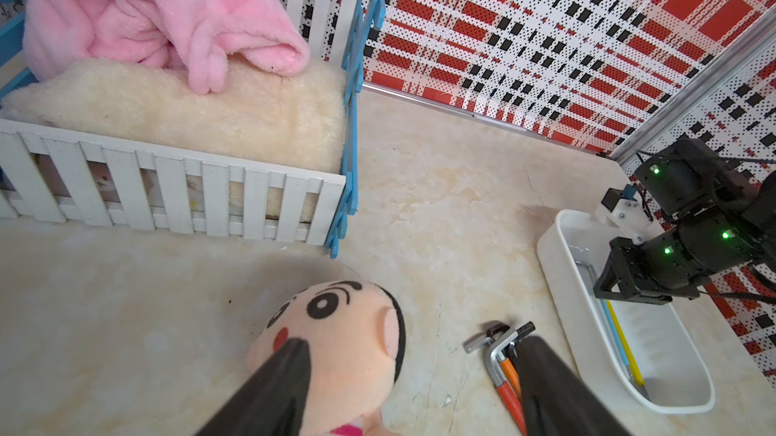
Query: Give the along-axis distance from the fingertip plane to the doll at 340,337. Report lengths in centimetres.
Result: 7.7 centimeters
Query: Is the doll at 340,337 found on the right side of the jaws from the camera's view? Reply YES or NO.
Result: NO
